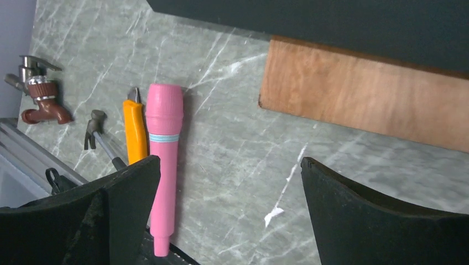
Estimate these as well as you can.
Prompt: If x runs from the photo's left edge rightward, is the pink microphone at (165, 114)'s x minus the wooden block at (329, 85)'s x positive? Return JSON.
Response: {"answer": "no"}

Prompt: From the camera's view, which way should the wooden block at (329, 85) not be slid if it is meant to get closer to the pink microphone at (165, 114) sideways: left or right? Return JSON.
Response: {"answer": "right"}

